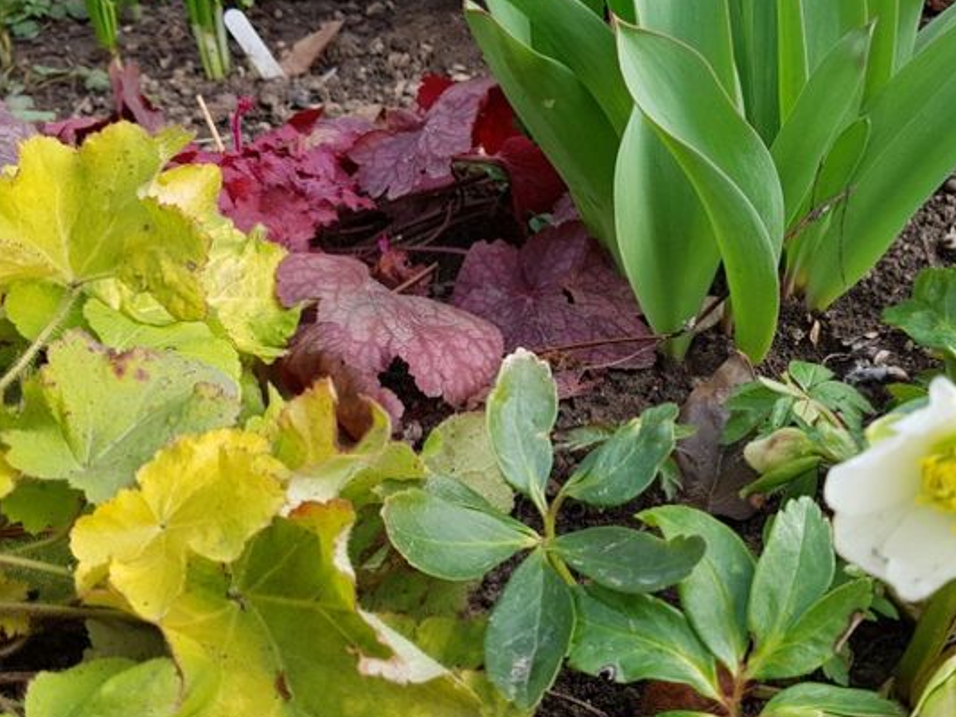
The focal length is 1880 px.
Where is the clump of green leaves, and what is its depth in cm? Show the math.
Pixel: (547, 552)
Endpoints: (489, 674), (550, 372)
Size in the image = √((550 - 489)² + (674 - 372)²) = 308 px
True size ≈ 9.9 cm
Depth = focal length × true size / size in the image = 1880 × 9.9 / 308 = 60.4 cm
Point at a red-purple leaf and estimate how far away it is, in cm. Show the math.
Pixel: (389, 331)
Endpoints: (277, 281), (495, 376)
Size in the image = √((495 - 277)² + (376 - 281)²) = 238 px
True size ≈ 9.4 cm
Depth = focal length × true size / size in the image = 1880 × 9.4 / 238 = 74.3 cm
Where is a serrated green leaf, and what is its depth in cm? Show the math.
Pixel: (112, 414)
Endpoints: (4, 441), (236, 383)
Size in the image = √((236 - 4)² + (441 - 383)²) = 239 px
True size ≈ 7.9 cm
Depth = focal length × true size / size in the image = 1880 × 7.9 / 239 = 62.1 cm
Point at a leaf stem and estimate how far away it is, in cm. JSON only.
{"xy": [26, 608], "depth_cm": 62.4}
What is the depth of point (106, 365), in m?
0.62
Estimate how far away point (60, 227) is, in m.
0.67
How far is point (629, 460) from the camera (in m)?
0.62
